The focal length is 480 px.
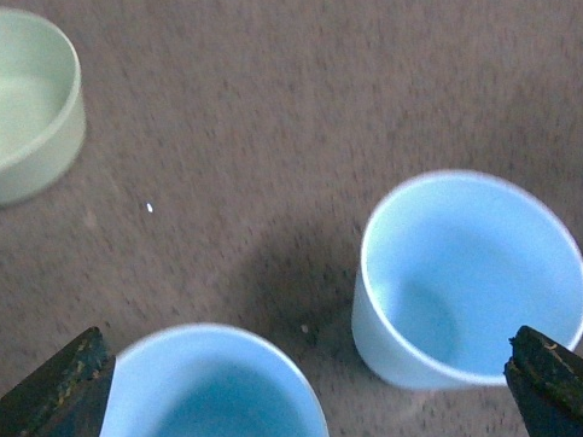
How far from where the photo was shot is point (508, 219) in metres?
0.193

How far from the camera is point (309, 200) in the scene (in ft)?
0.893

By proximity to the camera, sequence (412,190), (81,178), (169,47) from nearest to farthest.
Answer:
1. (412,190)
2. (81,178)
3. (169,47)

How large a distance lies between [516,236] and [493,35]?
20.9 centimetres

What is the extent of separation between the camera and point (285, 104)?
1.003 feet

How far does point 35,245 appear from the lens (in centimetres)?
25.0

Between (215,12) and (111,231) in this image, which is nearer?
(111,231)

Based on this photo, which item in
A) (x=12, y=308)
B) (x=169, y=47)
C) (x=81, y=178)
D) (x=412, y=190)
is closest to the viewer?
(x=412, y=190)

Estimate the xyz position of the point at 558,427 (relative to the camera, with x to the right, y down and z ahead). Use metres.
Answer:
(0.047, 0.037, 0.087)

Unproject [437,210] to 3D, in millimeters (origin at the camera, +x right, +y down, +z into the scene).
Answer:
(59, -3, 202)

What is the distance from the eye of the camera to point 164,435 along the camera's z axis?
203 millimetres

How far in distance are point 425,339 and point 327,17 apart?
0.764 feet

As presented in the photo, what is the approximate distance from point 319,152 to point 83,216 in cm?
14.0

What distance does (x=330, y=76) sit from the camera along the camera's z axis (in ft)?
1.047

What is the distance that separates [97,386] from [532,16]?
0.385m

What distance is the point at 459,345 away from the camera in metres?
0.233

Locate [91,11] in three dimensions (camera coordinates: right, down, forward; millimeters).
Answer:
(-145, -150, 341)

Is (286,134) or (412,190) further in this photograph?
(286,134)

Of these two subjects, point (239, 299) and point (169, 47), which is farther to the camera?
point (169, 47)

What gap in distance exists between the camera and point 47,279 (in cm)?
24.2

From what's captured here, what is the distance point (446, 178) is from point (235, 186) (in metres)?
0.127

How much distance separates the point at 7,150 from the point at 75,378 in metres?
0.245

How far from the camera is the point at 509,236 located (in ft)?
0.646
